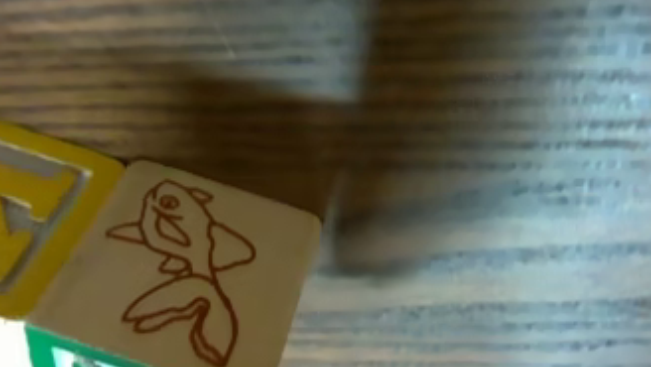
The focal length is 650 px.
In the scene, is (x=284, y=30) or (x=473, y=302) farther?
(x=473, y=302)

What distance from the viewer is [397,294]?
103mm

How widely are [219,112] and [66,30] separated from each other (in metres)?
0.022

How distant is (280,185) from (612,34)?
0.154 ft

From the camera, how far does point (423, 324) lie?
0.107 meters

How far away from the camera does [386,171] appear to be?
86 millimetres

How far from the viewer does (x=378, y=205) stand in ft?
0.298

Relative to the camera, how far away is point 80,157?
0.094 meters

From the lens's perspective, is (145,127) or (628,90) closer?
(628,90)

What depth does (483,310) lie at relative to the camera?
0.101m

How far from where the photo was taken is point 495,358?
109mm

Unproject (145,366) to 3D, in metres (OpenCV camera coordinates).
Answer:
(-0.021, 0.022, 0.076)

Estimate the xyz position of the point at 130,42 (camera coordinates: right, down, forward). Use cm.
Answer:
(-2.5, -1.8, 8.1)

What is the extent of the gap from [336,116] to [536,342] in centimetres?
5.2

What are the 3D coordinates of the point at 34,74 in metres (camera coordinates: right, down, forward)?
(-0.040, -0.015, 0.088)

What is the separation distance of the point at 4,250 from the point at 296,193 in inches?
1.56

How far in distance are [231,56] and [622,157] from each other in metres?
0.048

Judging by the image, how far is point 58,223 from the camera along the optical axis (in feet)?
0.286

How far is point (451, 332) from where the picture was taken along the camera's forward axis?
0.351ft

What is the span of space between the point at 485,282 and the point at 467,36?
0.137 feet

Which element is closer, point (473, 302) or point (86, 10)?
point (86, 10)
